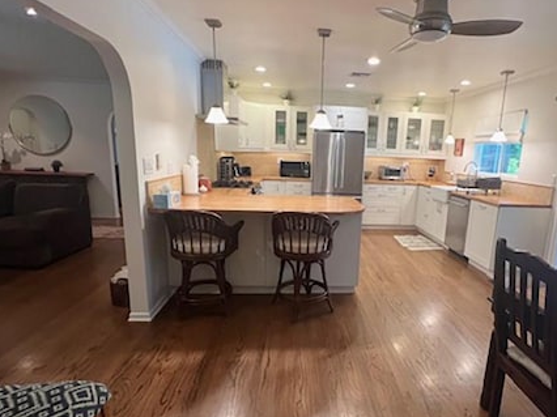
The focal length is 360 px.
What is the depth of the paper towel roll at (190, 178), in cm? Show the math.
Edges: (189, 163), (190, 194)
Physical size ≈ 33.1 cm
Apparent size = sqrt((190 - 189)^2 + (194 - 163)^2) = 31 px
Depth = focal length * physical size / apparent size = 360 * 33.1 / 31 = 384.4 cm
